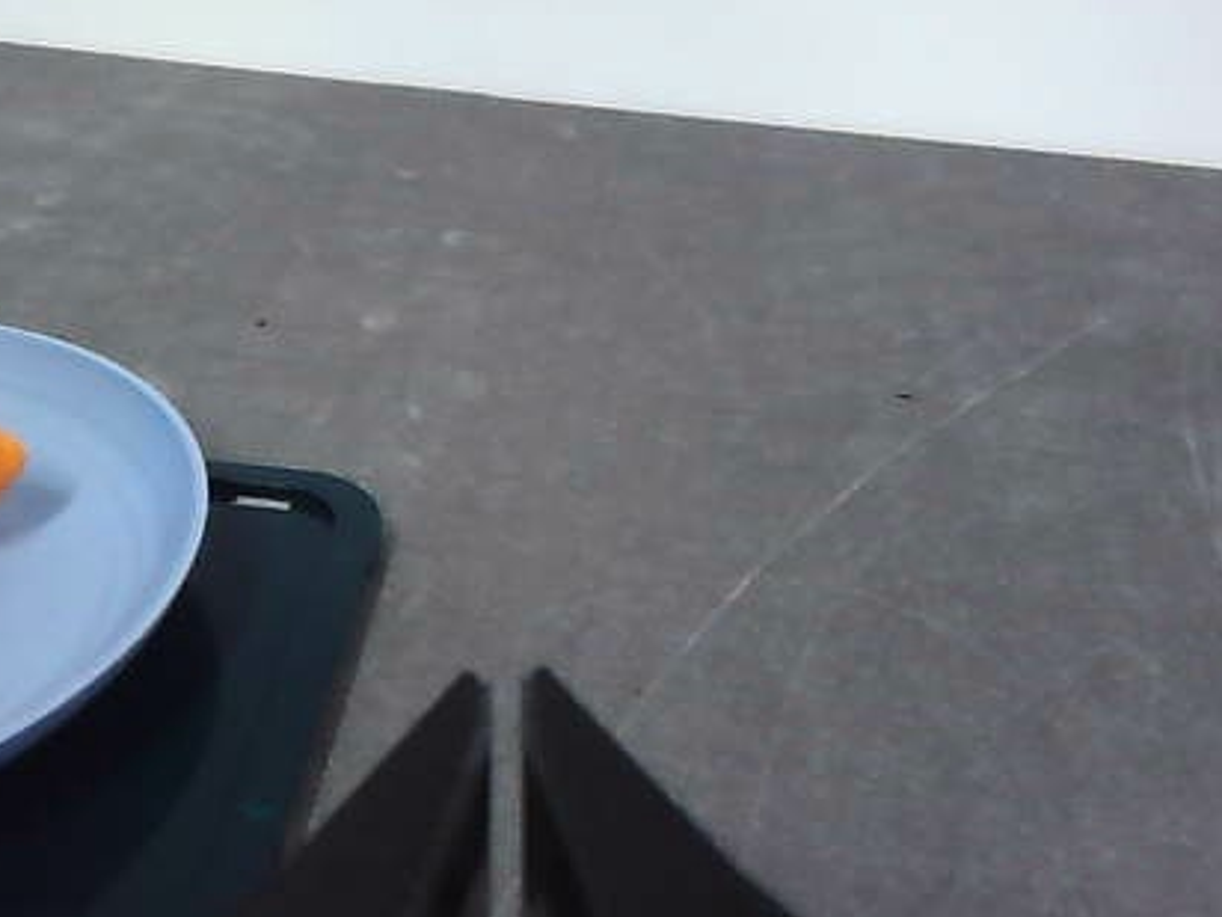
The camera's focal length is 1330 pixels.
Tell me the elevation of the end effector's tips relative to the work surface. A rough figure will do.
0.13 m
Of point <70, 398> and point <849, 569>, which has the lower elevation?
point <849, 569>
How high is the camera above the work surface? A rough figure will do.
0.22 m
